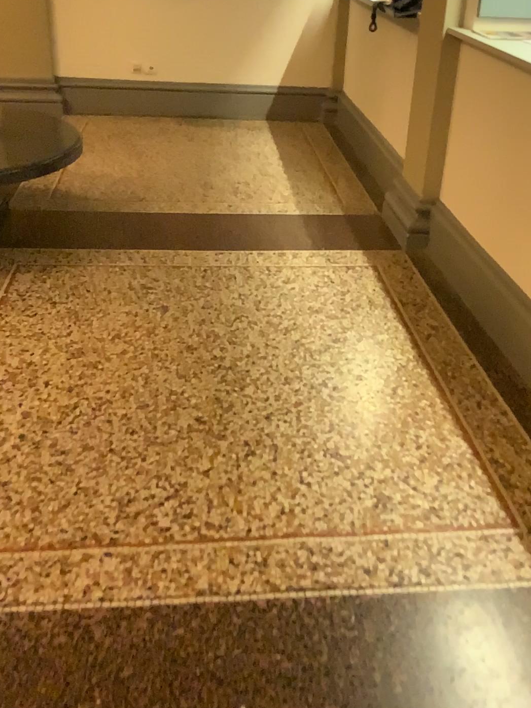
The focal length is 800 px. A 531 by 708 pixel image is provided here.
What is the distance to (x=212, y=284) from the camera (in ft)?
11.1

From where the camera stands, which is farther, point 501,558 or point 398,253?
point 398,253

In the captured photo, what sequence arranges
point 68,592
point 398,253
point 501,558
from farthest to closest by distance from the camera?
point 398,253 > point 501,558 > point 68,592

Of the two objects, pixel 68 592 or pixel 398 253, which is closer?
pixel 68 592

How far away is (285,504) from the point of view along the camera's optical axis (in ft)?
7.04

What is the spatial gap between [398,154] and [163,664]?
360cm

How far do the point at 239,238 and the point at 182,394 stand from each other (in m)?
1.45

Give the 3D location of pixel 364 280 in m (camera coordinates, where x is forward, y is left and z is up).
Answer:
(3.48, -0.43, 0.32)

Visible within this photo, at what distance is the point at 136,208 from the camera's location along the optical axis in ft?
13.7

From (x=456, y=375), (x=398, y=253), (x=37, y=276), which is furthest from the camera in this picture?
(x=398, y=253)

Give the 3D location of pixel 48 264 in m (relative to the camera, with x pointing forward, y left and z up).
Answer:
(3.53, 0.94, 0.39)

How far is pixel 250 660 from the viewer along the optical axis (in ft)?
5.57

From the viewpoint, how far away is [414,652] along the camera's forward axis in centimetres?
172

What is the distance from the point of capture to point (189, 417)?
98.6 inches

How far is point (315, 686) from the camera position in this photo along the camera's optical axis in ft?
5.39

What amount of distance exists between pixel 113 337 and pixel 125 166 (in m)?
2.17

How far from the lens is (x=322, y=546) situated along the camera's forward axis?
78.8 inches

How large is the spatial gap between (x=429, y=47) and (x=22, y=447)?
249 cm

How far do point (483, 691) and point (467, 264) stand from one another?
6.60ft

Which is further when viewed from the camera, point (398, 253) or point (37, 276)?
point (398, 253)

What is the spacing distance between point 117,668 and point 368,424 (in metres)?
1.11

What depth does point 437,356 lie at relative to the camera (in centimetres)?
287

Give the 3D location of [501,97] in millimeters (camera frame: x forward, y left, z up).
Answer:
(3013, -907, 984)
